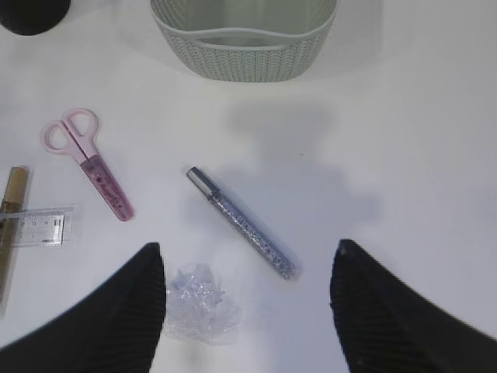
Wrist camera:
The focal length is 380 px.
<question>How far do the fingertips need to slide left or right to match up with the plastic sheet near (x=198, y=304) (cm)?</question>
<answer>3.8 left</answer>
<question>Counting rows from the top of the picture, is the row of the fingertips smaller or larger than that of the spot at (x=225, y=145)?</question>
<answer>larger</answer>
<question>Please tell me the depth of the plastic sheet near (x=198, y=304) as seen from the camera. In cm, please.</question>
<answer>32.0</answer>
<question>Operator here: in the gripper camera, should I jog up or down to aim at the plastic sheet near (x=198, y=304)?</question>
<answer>down</answer>
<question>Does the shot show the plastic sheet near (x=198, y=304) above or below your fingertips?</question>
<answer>below</answer>
